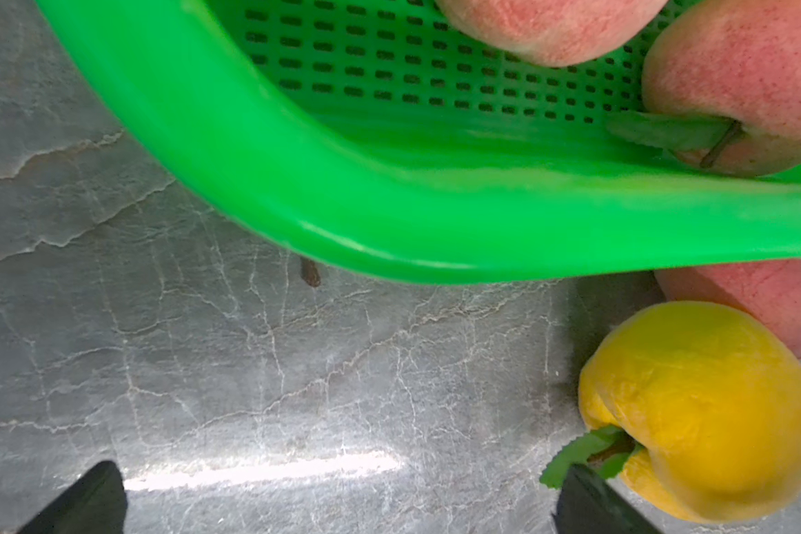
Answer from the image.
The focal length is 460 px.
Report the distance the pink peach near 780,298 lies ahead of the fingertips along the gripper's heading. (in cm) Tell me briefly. About 8.5cm, forward only.
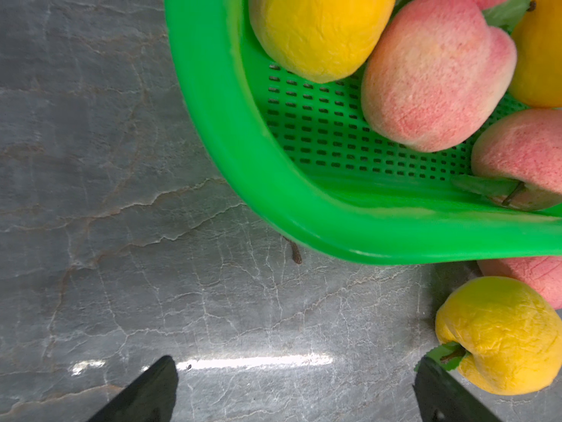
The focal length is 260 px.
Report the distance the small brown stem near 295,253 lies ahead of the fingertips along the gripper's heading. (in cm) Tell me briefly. About 8.3cm, forward only.
